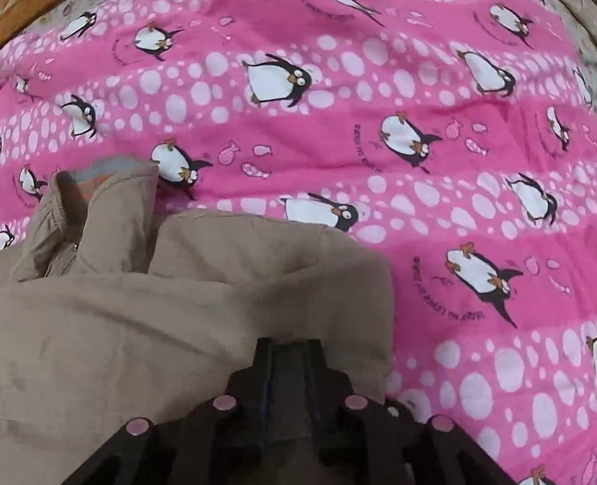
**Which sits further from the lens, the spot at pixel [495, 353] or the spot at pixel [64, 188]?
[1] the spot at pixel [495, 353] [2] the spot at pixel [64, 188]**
2

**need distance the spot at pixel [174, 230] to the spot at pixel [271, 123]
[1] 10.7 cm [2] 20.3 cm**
1

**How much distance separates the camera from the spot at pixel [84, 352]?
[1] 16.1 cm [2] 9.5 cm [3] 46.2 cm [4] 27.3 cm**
2

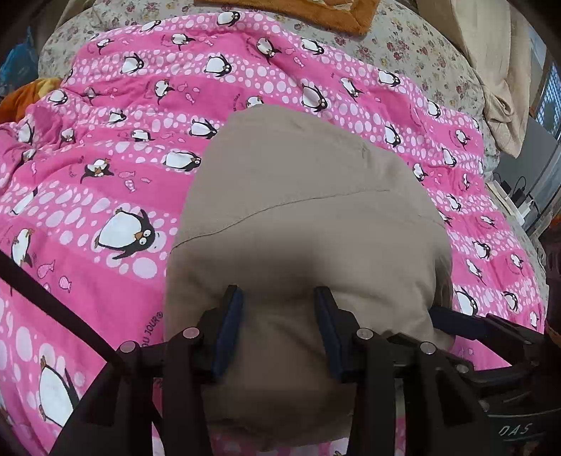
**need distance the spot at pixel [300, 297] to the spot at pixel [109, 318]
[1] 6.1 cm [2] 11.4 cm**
2

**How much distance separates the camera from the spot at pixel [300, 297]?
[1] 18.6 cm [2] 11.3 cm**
2

